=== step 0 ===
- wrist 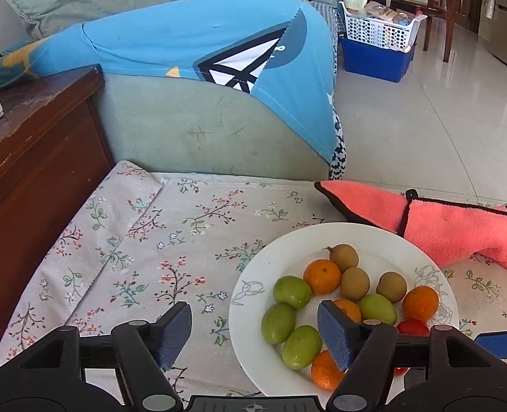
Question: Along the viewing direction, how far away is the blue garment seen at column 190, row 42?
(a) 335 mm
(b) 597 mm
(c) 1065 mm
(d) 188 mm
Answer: a

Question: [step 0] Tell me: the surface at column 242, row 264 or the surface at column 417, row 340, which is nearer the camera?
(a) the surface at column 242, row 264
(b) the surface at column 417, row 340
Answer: b

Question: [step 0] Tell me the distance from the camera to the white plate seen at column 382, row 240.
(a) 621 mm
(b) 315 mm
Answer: b

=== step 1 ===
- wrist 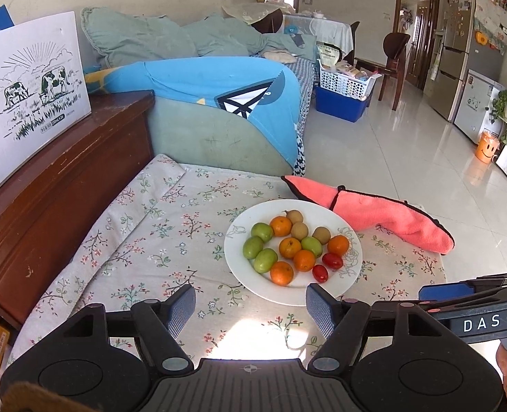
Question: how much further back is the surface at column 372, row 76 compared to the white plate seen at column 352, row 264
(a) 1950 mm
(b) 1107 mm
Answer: b

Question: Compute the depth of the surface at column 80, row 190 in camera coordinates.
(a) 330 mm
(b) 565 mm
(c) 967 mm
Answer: a

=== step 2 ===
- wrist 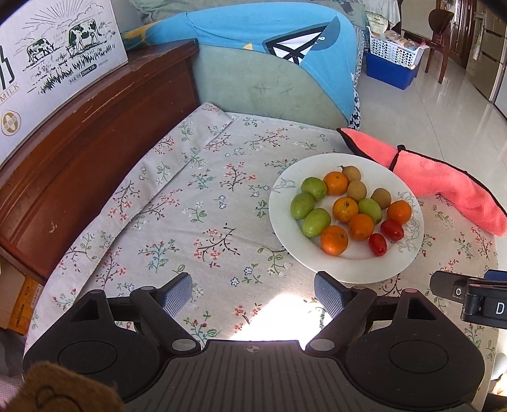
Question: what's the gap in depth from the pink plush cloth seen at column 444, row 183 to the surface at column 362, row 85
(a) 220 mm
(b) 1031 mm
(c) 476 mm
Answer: b

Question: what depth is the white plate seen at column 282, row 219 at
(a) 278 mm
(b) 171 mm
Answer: a

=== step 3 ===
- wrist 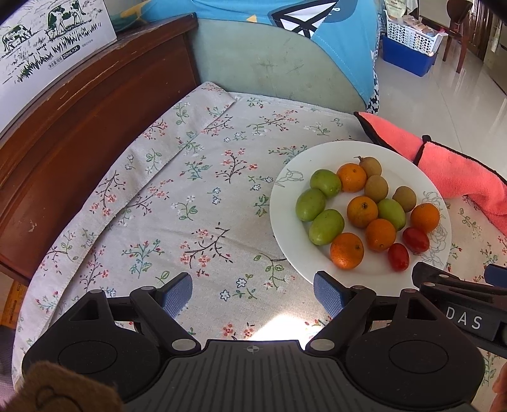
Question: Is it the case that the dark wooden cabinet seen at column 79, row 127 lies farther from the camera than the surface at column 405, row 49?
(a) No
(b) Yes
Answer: a

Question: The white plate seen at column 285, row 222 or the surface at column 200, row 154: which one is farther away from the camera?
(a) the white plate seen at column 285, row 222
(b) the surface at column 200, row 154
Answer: b

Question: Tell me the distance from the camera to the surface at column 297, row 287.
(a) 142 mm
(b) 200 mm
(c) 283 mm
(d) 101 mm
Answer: b

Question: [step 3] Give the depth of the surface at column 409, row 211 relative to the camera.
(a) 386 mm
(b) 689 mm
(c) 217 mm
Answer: c

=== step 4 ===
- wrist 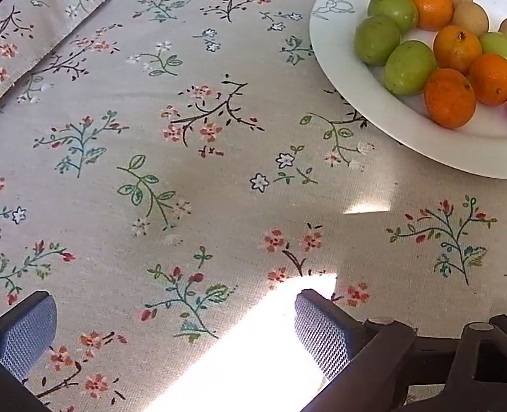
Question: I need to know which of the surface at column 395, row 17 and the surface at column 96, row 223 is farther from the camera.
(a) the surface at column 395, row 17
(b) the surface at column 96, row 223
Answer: a

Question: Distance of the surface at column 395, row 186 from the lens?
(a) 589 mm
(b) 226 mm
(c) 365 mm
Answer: b

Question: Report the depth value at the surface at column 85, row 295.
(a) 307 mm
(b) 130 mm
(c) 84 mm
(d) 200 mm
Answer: d

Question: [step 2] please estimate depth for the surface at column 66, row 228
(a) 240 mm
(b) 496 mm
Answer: a

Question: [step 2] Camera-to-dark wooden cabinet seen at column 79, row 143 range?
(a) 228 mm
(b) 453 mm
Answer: a

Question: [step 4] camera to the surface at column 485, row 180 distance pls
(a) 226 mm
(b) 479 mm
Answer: a

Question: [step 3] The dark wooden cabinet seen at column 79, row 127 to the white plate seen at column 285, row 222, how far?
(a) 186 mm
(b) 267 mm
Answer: b

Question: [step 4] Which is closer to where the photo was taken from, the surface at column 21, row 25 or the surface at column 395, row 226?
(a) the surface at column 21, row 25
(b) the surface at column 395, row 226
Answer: b

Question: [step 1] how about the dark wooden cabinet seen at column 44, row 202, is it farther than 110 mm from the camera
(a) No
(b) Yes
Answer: b

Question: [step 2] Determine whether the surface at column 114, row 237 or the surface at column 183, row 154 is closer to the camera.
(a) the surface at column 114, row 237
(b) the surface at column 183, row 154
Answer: a

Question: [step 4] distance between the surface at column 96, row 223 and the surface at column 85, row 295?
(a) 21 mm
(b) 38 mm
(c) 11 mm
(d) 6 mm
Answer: b

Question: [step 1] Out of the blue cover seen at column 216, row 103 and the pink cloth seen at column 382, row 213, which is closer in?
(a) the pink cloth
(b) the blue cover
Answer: a

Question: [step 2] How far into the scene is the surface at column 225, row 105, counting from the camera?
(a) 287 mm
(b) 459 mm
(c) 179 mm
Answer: b

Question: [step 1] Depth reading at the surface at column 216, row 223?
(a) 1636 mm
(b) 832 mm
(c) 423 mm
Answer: c

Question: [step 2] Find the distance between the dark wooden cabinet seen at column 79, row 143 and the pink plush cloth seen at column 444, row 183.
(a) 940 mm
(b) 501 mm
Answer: b

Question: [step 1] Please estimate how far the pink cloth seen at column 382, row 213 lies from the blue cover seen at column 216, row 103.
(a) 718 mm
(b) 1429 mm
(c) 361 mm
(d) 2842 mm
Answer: c

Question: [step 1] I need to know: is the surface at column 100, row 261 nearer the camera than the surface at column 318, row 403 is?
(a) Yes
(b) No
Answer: b

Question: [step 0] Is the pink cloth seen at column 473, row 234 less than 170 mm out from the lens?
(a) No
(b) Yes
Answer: a

